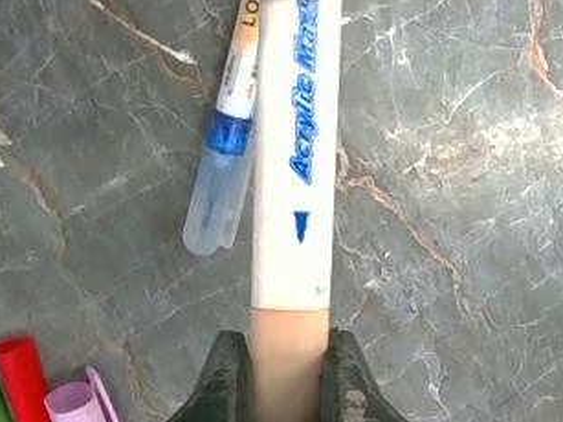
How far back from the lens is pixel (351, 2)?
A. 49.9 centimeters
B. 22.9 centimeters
B
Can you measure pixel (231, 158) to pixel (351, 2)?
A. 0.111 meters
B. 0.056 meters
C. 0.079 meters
B
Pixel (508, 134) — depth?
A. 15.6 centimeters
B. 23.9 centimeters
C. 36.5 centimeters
B
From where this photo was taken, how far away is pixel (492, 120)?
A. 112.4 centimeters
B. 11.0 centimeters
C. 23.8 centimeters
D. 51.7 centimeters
C
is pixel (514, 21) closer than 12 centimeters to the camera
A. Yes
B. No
B
